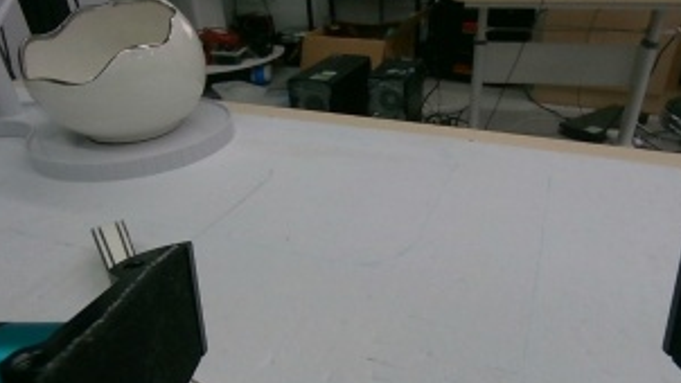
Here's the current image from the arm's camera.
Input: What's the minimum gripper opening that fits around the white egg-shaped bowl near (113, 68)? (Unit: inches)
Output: I'd say 5in.
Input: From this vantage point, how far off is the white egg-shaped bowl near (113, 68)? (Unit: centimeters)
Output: 34cm.
